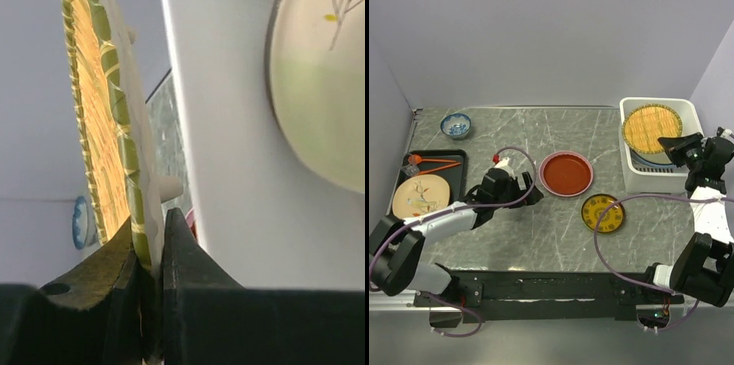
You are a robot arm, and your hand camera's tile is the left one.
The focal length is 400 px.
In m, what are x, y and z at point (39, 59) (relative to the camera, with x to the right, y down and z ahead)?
(-0.224, -0.192, 0.602)

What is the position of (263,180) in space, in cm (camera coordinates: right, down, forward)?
(5.7, -0.1, 28.2)

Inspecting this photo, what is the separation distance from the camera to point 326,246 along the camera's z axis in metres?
0.281

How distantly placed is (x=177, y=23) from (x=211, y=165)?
123 mm

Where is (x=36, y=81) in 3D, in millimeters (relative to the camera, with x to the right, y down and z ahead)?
(-246, -170, 649)

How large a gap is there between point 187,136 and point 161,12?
362mm

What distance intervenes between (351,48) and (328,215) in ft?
0.390

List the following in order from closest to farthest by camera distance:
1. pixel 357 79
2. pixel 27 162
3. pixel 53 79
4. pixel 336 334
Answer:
pixel 336 334
pixel 357 79
pixel 53 79
pixel 27 162

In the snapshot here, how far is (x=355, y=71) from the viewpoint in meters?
0.236

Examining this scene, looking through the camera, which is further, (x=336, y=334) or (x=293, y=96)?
(x=293, y=96)

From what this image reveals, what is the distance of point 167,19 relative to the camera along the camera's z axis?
12.32 inches

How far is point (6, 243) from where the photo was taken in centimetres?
99.9

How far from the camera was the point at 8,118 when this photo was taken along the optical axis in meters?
0.726

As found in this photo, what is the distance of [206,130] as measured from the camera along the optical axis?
280mm

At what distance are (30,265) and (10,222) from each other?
0.124 m

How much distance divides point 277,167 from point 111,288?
235mm

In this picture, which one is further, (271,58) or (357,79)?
(271,58)

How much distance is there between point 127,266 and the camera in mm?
89

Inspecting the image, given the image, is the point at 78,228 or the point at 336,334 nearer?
the point at 336,334

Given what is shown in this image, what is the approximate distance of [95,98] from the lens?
0.204 m

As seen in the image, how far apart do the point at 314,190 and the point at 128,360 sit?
0.249 m

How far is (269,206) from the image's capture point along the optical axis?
275 mm

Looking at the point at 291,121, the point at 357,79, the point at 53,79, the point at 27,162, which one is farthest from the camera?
the point at 27,162
